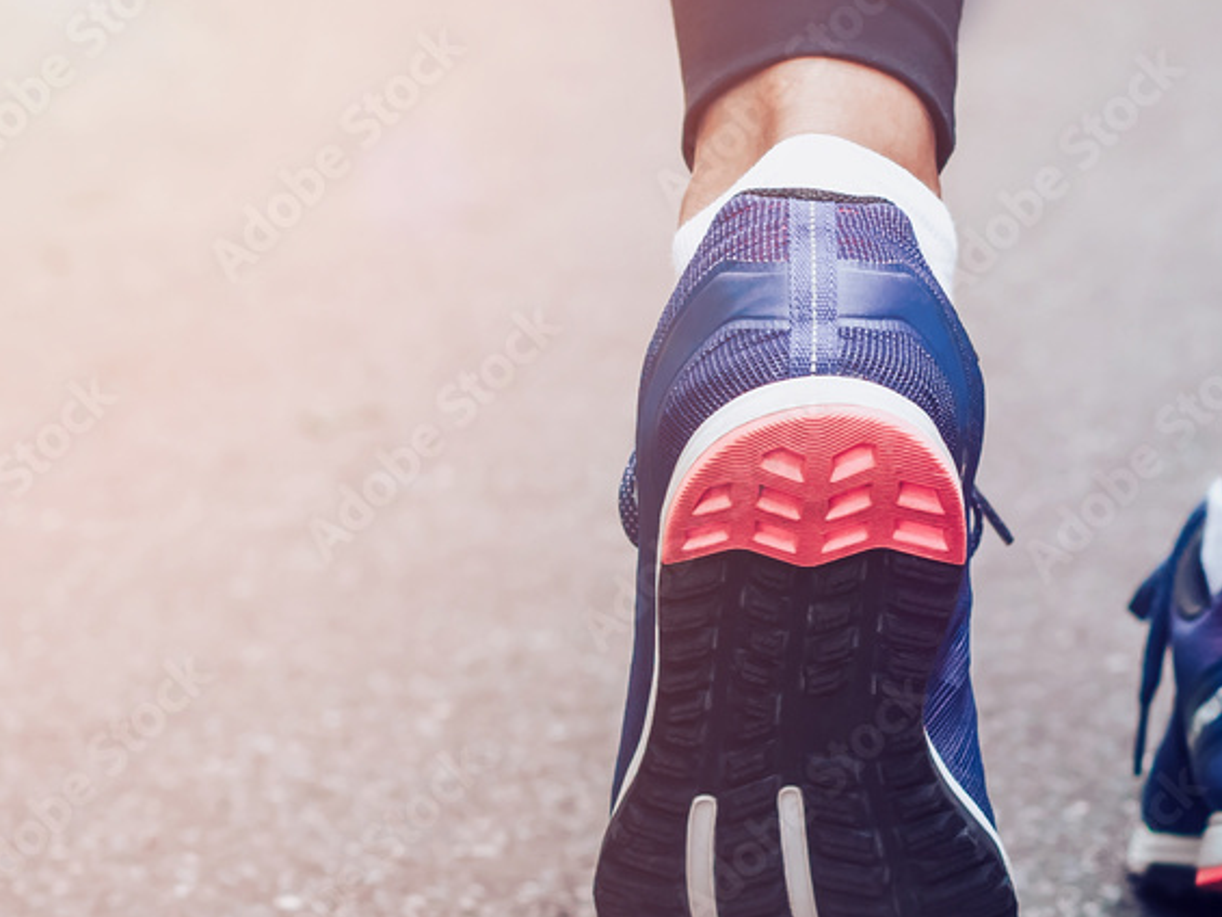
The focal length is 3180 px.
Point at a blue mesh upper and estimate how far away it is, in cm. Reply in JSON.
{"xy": [775, 344], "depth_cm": 75.8}
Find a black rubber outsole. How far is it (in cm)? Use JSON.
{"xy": [809, 736], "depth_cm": 78.9}
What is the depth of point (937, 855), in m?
0.799
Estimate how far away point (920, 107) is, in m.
0.828
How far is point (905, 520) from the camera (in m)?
0.762
